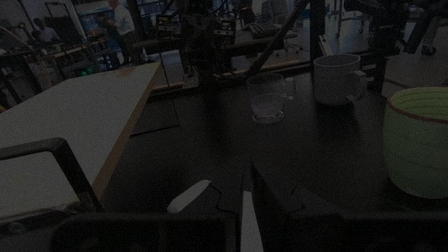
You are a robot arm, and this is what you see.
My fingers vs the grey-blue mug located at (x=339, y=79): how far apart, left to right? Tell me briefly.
It comes to 208 mm to the right.
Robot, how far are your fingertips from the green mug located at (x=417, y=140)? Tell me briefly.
Something like 201 mm.
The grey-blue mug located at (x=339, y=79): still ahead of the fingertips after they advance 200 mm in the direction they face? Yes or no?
yes
